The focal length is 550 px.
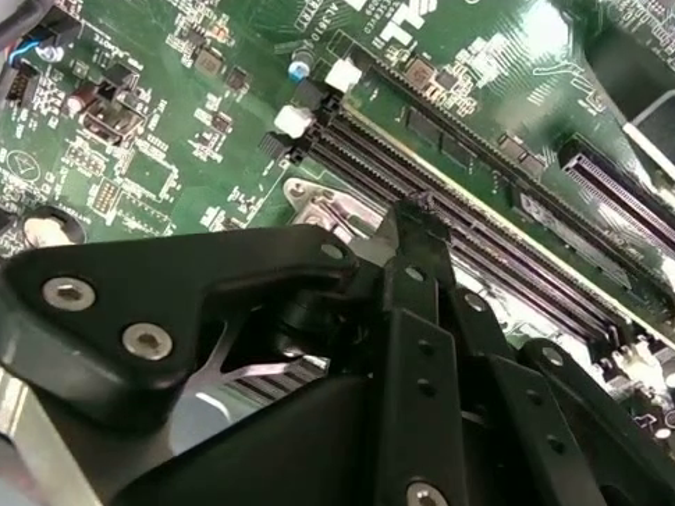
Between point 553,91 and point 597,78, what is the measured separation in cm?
5.1

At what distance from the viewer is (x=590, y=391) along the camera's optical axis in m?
0.109

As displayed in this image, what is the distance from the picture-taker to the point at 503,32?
0.149m

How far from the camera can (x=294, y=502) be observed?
0.215 ft

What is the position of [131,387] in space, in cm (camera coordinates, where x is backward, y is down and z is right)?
(-6.9, 1.7, -2.5)

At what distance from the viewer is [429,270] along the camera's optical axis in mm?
131

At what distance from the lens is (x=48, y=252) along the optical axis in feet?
0.263

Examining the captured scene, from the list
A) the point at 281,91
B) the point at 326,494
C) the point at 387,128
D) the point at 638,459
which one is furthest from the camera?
the point at 281,91

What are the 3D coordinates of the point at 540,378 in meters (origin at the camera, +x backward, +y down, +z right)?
(-0.098, 0.023, 0.037)

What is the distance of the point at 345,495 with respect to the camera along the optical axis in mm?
69

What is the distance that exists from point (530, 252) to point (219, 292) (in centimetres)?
13.3

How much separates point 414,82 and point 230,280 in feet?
0.314

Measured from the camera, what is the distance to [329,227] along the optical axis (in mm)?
190

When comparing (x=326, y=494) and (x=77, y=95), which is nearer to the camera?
(x=326, y=494)

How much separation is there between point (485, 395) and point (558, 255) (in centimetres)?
7.2

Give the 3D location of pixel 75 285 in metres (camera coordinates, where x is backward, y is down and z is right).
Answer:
(-0.077, 0.005, -0.036)

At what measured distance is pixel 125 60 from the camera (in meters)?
0.175

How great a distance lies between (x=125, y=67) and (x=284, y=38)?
5.3 centimetres

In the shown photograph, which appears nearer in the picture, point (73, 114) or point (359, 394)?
point (359, 394)

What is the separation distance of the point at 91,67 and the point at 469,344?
14.7cm

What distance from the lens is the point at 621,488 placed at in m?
0.092

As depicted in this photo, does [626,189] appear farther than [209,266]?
Yes

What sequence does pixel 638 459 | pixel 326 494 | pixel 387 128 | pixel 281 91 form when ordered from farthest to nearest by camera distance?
pixel 281 91 > pixel 387 128 > pixel 638 459 > pixel 326 494
